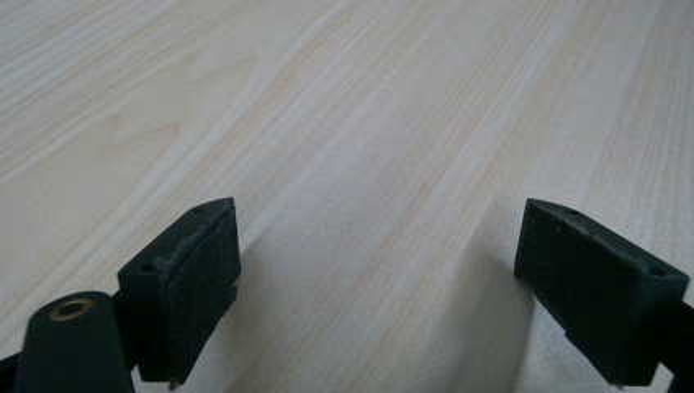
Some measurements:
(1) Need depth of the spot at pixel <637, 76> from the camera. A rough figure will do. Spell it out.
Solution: fourteen centimetres
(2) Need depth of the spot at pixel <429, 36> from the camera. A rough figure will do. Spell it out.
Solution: fifteen centimetres
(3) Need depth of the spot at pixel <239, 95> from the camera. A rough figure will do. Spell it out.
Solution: fourteen centimetres
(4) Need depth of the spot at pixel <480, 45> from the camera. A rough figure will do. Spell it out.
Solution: fifteen centimetres
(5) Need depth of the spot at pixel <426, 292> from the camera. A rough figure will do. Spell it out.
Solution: ten centimetres
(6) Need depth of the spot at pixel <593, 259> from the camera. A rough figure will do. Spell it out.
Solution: seven centimetres
